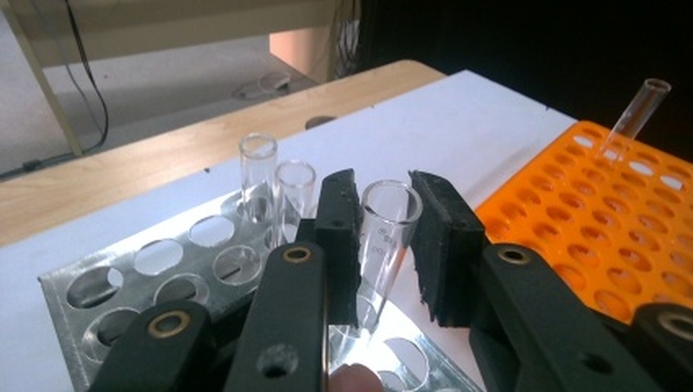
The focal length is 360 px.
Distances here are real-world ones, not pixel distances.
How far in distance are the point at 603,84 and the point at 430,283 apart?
107.9 centimetres

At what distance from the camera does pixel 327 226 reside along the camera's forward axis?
80 millimetres

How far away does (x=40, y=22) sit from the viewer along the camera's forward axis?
1041 millimetres

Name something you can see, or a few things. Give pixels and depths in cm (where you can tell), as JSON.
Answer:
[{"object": "clear glass test tube", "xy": [380, 245]}, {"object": "orange plastic rack", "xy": [607, 221], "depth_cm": 23.1}]

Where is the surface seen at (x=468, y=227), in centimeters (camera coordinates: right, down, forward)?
(2.7, 0.7, 7.8)

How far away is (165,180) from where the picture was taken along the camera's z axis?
31.1 centimetres

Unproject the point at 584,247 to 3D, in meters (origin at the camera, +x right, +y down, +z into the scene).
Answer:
(0.141, 0.030, 0.208)

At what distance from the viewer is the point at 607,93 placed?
902 mm

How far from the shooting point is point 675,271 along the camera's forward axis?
0.201m

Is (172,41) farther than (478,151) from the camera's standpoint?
Yes

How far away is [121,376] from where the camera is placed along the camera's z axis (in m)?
0.048

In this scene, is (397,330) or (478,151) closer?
(397,330)

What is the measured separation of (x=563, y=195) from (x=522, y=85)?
0.965 metres

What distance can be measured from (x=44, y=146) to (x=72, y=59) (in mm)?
421

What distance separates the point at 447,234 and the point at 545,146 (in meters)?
0.361

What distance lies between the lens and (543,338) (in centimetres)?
5.1

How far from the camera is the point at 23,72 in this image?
173.3 centimetres

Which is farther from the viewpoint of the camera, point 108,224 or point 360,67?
point 360,67
